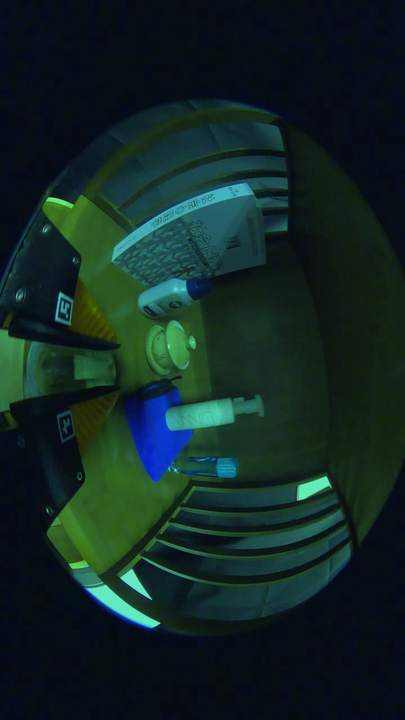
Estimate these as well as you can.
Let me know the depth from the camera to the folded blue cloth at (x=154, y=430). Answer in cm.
That's 25.6 cm.
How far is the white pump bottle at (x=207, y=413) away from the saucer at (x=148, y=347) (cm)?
approx 14.9 cm
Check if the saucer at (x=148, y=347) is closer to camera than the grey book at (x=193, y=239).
no
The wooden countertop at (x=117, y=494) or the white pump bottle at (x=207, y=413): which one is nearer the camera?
It looks like the wooden countertop is nearer.
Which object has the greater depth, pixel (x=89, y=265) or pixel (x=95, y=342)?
I think pixel (x=89, y=265).
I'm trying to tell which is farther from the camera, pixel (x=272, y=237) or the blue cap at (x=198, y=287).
Pixel (x=272, y=237) is the farther one.
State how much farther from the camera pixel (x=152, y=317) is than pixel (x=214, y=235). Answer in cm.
Estimated 10.2 cm.
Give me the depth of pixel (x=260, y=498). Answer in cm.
Estimated at 25.9 cm.
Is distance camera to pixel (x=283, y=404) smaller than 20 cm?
no
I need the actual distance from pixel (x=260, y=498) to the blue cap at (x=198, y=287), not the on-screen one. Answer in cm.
Close to 39.0 cm.
